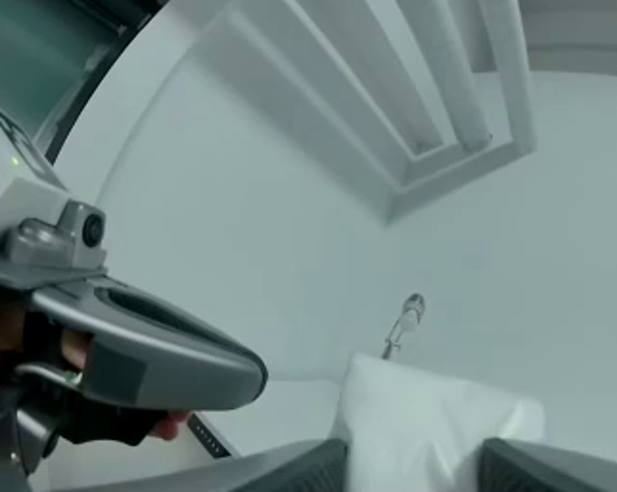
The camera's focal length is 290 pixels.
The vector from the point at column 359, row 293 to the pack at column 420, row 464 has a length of 1082 millimetres.
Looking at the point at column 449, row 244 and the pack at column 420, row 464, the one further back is the point at column 449, row 244.
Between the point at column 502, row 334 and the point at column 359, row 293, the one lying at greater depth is the point at column 359, row 293.
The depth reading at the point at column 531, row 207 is 807 millimetres.
